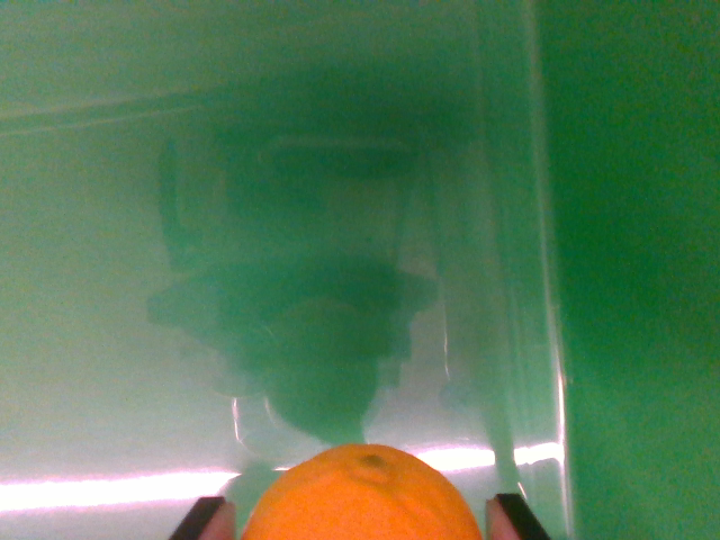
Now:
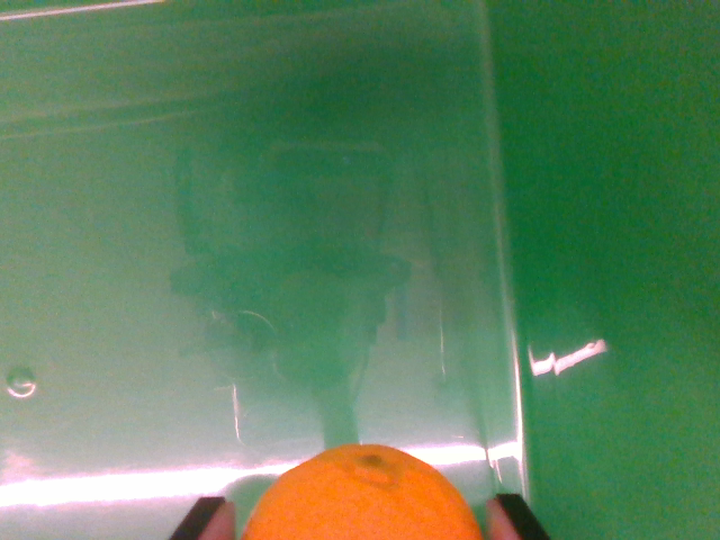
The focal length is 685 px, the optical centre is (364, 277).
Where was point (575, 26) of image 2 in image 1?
out of view
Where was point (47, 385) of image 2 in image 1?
[10, 409]
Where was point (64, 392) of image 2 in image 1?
[30, 417]
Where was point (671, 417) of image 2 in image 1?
out of view
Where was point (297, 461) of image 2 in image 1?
hidden
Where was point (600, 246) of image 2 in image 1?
[681, 247]
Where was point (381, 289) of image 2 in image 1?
[404, 297]
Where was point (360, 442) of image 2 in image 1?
hidden
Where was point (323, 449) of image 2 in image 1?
hidden
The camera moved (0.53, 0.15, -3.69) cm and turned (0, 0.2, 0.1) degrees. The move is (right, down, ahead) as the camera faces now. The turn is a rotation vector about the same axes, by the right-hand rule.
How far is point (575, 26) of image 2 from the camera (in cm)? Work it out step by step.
Match in image 1: out of view, so can't triangulate
Estimated depth ≈ 19.0 cm
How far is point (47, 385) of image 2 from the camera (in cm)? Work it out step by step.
Match in image 1: (10, 409)
Lens distortion: small
Without the rotation = (10, 409) rotated by (0, -0.2, -0.1) degrees = (7, 410)
Disparity in x = 7 - 47 = -40 px
Pixels from centre = 7 - 364 = -357 px
Depth = (focal length · move right - pixels from centre · move ahead) / disparity = (685 · 0.53 - (-357) · (-3.69)) / (-40) = (363.05 - 1317.33) / (-40) = -954.28 / (-40) = 23.9 cm
